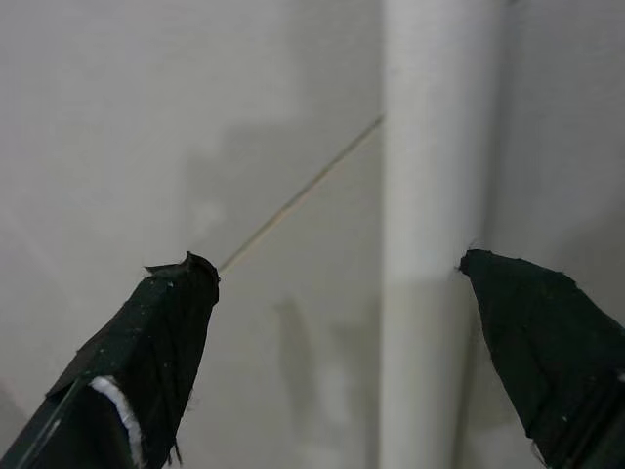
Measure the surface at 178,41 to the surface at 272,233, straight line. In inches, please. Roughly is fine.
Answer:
3 in.
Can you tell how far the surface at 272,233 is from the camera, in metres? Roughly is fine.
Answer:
0.16 m.
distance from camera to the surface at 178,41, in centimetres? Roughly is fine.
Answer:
14 cm.
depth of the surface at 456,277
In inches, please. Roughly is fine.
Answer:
4 in.
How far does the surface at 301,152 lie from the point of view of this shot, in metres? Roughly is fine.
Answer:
0.14 m.
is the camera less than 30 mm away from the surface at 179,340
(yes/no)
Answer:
No.
